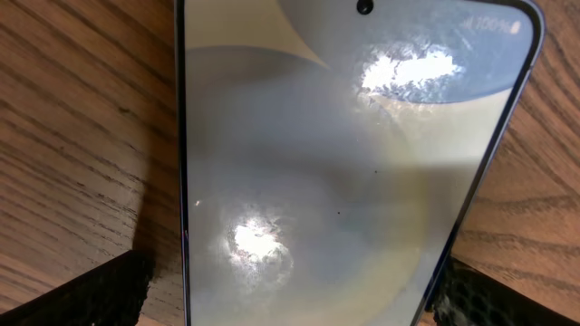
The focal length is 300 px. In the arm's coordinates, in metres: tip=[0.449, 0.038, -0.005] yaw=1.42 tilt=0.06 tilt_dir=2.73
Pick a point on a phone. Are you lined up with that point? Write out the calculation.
Phone: at (347, 95)
Where the gripper would land: (287, 267)
Offset right in the picture ≈ 0.014 m
Offset up in the picture ≈ 0.056 m
Picture right, in the arm's axes = (cos(yaw), sin(yaw)) = (cos(1.42), sin(1.42)) = (0.150, 0.989)
Picture up, in the arm's axes = (-sin(yaw), cos(yaw)) = (-0.989, 0.150)
Move = offset right × picture right + offset up × picture up = 0.014 × (0.150, 0.989) + 0.056 × (-0.989, 0.150) = (-0.053, 0.022) m
Goal = tip + move = (0.449, 0.038) + (-0.053, 0.022) = (0.396, 0.060) m
Distance to move = √((-0.053)² + 0.022²) = 0.057 m
Lined up (within 0.02 m)? 0.057 ≥ 0.02, so no
